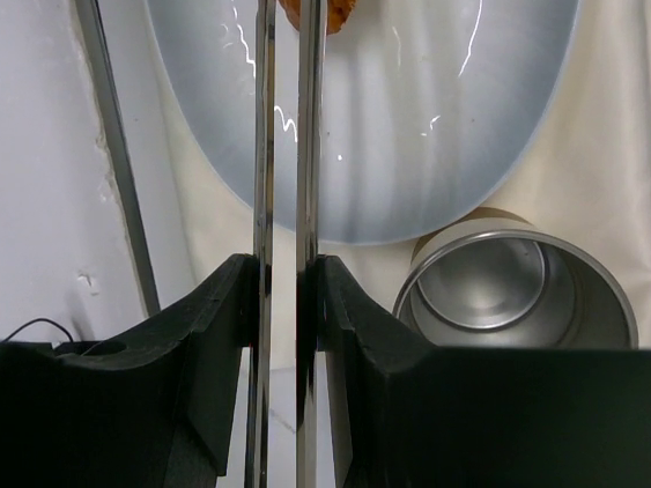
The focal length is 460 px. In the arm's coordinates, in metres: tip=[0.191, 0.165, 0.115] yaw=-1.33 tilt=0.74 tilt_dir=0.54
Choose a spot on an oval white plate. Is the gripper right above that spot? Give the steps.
Oval white plate: pixel (445, 60)
Spot straight below the gripper: (328, 225)
Gap right in the picture ~ 0.049 m
Gap up in the picture ~ 0.075 m
Picture right, in the arm's axes = (cos(yaw), sin(yaw)) = (cos(-1.33), sin(-1.33)) = (0.238, -0.971)
Picture up, in the arm's axes = (-sin(yaw), cos(yaw)) = (0.971, 0.238)
Move = gap right * picture right + gap up * picture up = 0.049 * (0.238, -0.971) + 0.075 * (0.971, 0.238) = (0.084, -0.030) m
Target = tip + move = (0.191, 0.165) + (0.084, -0.030) = (0.275, 0.135) m
Distance to move = sqrt(0.084**2 + (-0.030)**2) = 0.089 m
Lined up (within 0.02 m)? 0.089 >= 0.02, so no
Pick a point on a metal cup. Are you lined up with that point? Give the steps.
Metal cup: pixel (494, 282)
Spot straight below the gripper: (328, 225)
Gap right in the picture ~ 0.079 m
Gap up in the picture ~ -0.031 m
Picture right, in the arm's axes = (cos(yaw), sin(yaw)) = (cos(-1.33), sin(-1.33)) = (0.238, -0.971)
Picture up, in the arm's axes = (-sin(yaw), cos(yaw)) = (0.971, 0.238)
Move = gap right * picture right + gap up * picture up = 0.079 * (0.238, -0.971) + (-0.031) * (0.971, 0.238) = (-0.011, -0.084) m
Target = tip + move = (0.191, 0.165) + (-0.011, -0.084) = (0.180, 0.081) m
Distance to move = sqrt((-0.011)**2 + (-0.084)**2) = 0.085 m
Lined up (within 0.02 m)? 0.085 >= 0.02, so no
